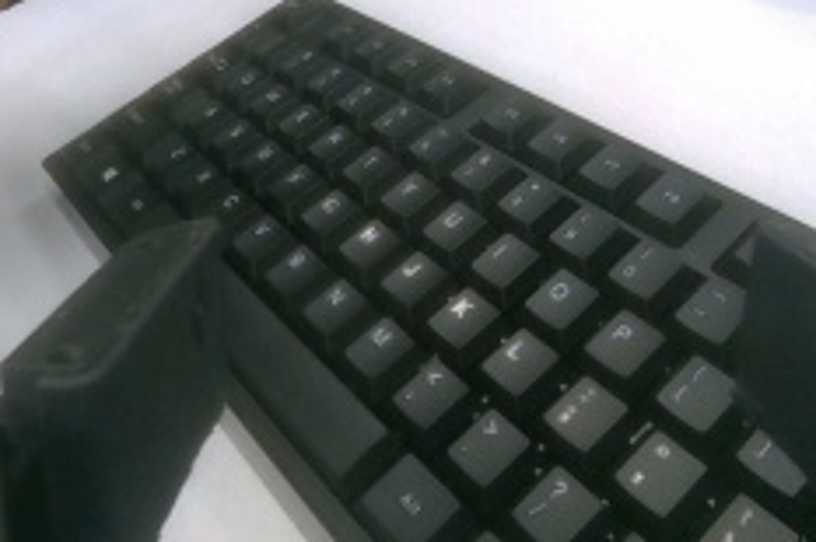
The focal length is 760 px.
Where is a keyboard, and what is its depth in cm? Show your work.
Location: (488, 288)
Endpoints: (335, 535), (757, 206)
Size in the image = √((757 - 335)² + (535 - 206)²) = 535 px
True size ≈ 12.6 cm
Depth = focal length · true size / size in the image = 760 · 12.6 / 535 = 17.9 cm
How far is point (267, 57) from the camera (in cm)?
28.5
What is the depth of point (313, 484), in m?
0.170
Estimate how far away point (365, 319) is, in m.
0.193
